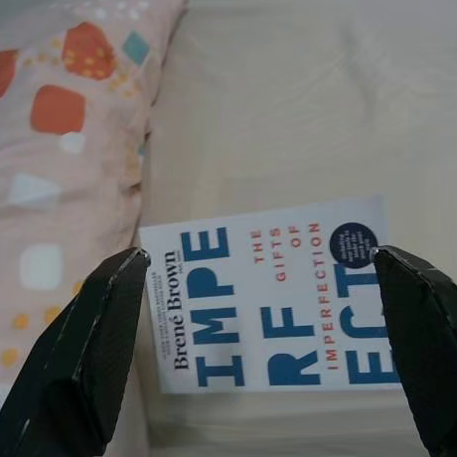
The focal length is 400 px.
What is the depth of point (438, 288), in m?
0.081
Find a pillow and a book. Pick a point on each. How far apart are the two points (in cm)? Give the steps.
Pillow: pixel (22, 179), depth ≈ 34.8 cm
Book: pixel (269, 298), depth ≈ 32.5 cm
Gap across the image ≈ 23.4 cm
Depth gap = 34.8 - 32.5 = 2.3 cm
Straight-line distance = √(gap across the image² + depth gap²) = √(23.4² + 2.3²) = 23.5 cm
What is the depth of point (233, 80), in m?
0.503
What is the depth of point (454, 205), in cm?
35.4
